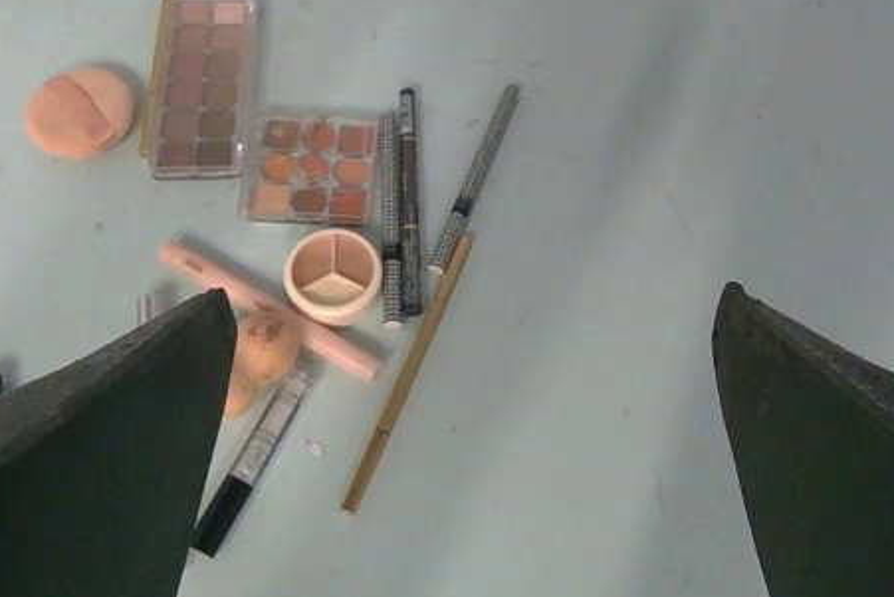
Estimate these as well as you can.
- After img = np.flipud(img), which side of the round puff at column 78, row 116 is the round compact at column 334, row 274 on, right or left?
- Right
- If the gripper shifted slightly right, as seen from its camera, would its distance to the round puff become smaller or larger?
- Larger
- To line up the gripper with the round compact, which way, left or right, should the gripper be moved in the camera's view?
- Left
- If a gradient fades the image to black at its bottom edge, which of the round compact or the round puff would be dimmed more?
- The round compact
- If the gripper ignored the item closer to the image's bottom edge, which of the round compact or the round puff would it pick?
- The round puff
